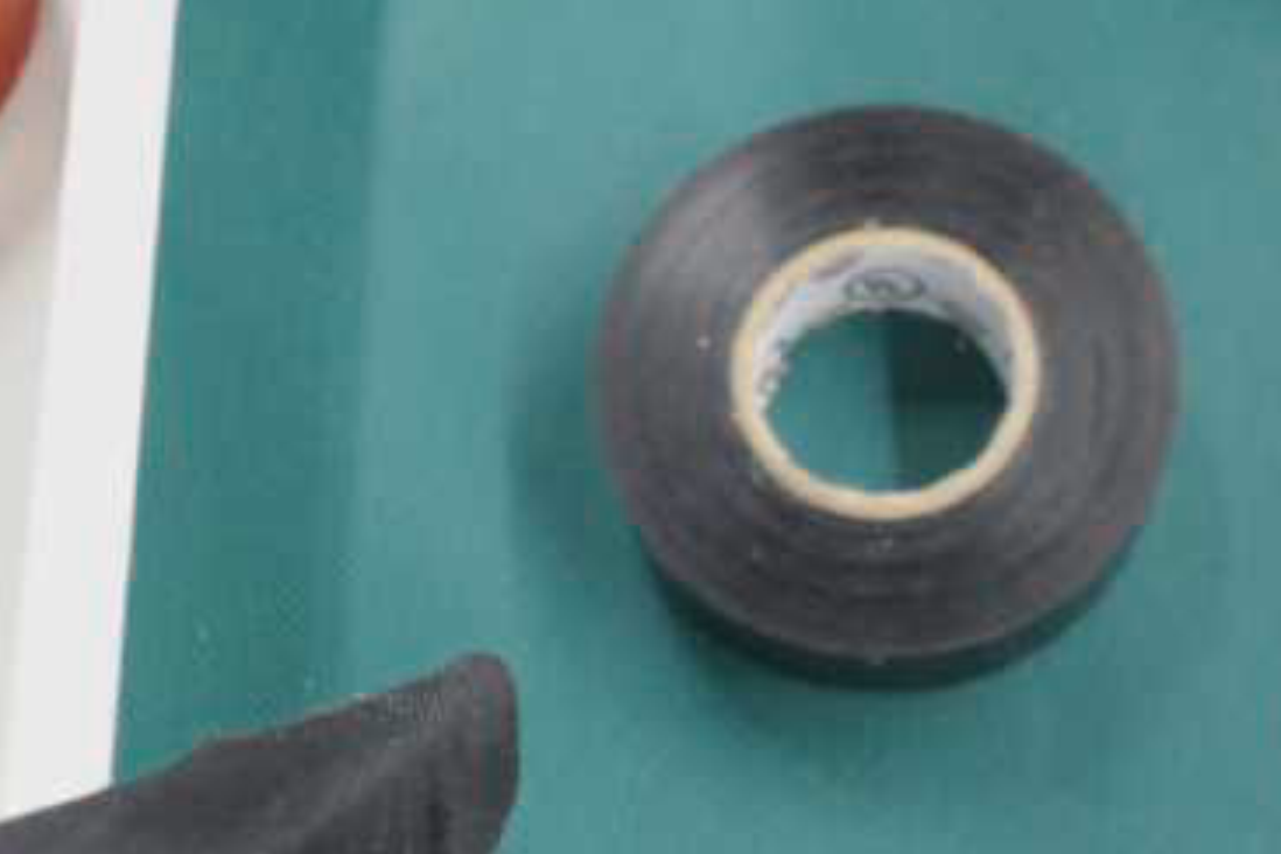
The black tape roll is approximately 6.7 cm in width.
